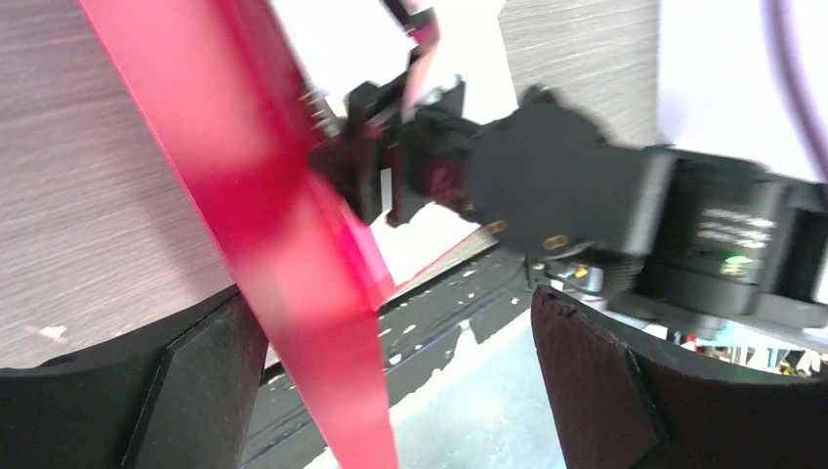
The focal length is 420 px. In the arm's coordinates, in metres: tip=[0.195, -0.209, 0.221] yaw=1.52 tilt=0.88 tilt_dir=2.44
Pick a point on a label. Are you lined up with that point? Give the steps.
Label: pixel (734, 232)
Where the gripper would land if lowered straight down: (239, 210)
Error right in the picture ≈ 0.129 m
Error up in the picture ≈ 0.015 m (as if seen from straight overhead; perspective puts the point's pixel below the landing spot)
Picture right, in the arm's axes = (cos(yaw), sin(yaw)) = (cos(1.52), sin(1.52)) = (0.051, 0.999)
Picture up, in the arm's axes = (-sin(yaw), cos(yaw)) = (-0.999, 0.051)
Move = error right × picture right + error up × picture up = 0.129 × (0.051, 0.999) + 0.015 × (-0.999, 0.051) = (-0.008, 0.130) m
Target = tip + move = (0.195, -0.209) + (-0.008, 0.130) = (0.187, -0.079) m
Distance to move = √((-0.008)² + 0.130²) = 0.130 m
Lined up (within 0.02 m)? 0.130 ≥ 0.02, so no
